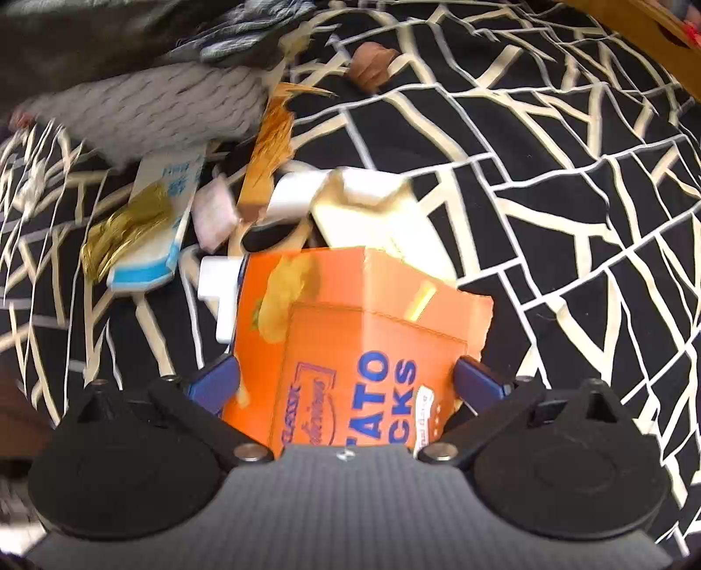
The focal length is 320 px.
Input: Would you say the spot at (180, 121) sits under 0.1 m away from the camera? Format: JSON
Output: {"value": false}
Input: How far away does the spot at (161, 343) sit from the point where this was shot? Use m. Format: JSON
Output: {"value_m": 0.169}
Input: The spot at (514, 415) vs the spot at (226, 66), which is nearer the lens? Format: JSON
Output: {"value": "spot at (514, 415)"}
Input: Which is the closer of the two, the spot at (609, 213) or the spot at (398, 367)? Format: JSON
Output: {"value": "spot at (398, 367)"}
Input: camera to the spot at (189, 40) distance pls
Use m. Format: JSON
Output: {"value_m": 0.096}
